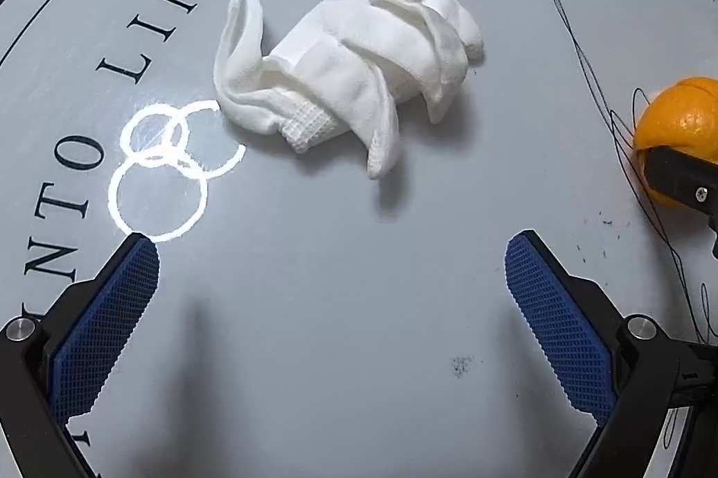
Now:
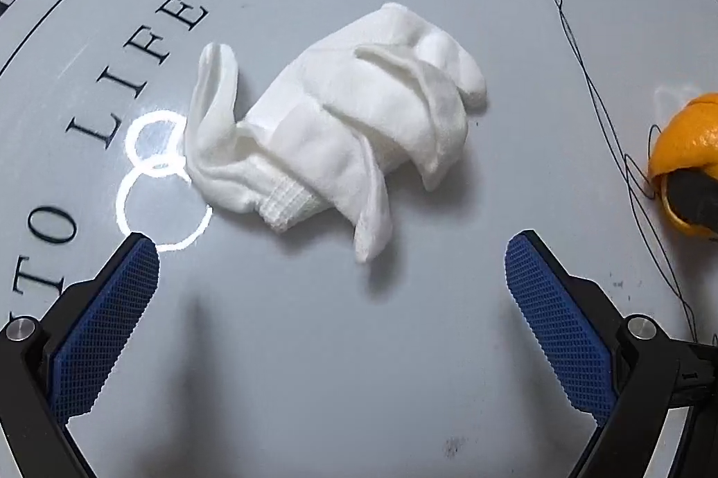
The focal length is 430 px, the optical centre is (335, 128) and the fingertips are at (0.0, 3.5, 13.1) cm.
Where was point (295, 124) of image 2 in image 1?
[316, 57]
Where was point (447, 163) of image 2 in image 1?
[450, 94]
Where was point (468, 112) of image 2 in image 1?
[468, 58]
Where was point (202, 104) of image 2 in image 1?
[230, 42]
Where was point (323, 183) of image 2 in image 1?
[340, 106]
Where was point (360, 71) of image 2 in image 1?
[373, 14]
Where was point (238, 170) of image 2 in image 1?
[263, 96]
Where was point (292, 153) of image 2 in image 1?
[313, 79]
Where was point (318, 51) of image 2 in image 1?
[336, 0]
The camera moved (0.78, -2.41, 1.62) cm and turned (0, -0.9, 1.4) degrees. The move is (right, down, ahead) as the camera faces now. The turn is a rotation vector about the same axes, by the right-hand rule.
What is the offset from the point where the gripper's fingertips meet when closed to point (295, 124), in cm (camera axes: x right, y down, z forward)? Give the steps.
Same point in image 1: (316, 57)
Lens distortion: small
With the camera's turn undone = (316, 57) rotated by (0, 0.9, -1.4) degrees = (321, 57)
Shift in y = 57 − 124 = -67 px
Pixels from centre = 57 − 128 = -71 px
Depth = (focal length × move down − pixels from centre × move ahead) ÷ shift = (430 × (-2.41) − (-71) × 1.62) ÷ (-67) = (-1036.3 − (-115.02)) ÷ (-67) = -921.28 ÷ (-67) = 13.8 cm
Right of the camera = (x − centre x) × depth ÷ focal length = (295 − 335) × 13.8 ÷ 430 = -1.3 cm
Down from the camera = (y − centre y) × depth ÷ focal length = (124 − 128) × 13.8 ÷ 430 = -0.1 cm
From the fingertips = (right, down, depth) − fingertips = (-1.3, -0.1, 13.8) − (0.0, 3.5, 13.1) = (-1.3, -3.6, 0.7) cm
Would closing now pinch that exact spot? no
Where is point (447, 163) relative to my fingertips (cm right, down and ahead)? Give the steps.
Same point in image 1: (450, 94)
Lens distortion: small
With the camera's turn undone = (450, 94) rotated by (0, 0.9, -1.4) degrees = (456, 91)
Shift in y = 91 − 163 = -72 px
Pixels from centre = 91 − 128 = -37 px
Depth = (focal length × move down − pixels from centre × move ahead) ÷ shift = (430 × (-2.41) − (-37) × 1.62) ÷ (-72) = (-1036.3 − (-59.94)) ÷ (-72) = -976.36 ÷ (-72) = 13.6 cm
Right of the camera = (x − centre x) × depth ÷ focal length = (447 − 335) × 13.6 ÷ 430 = 3.5 cm
Down from the camera = (y − centre y) × depth ÷ focal length = (163 − 128) × 13.6 ÷ 430 = 1.1 cm
From the fingertips = (right, down, depth) − fingertips = (3.5, 1.1, 13.6) − (0.0, 3.5, 13.1) = (3.5, -2.4, 0.5) cm
Would closing now pinch that exact spot? no
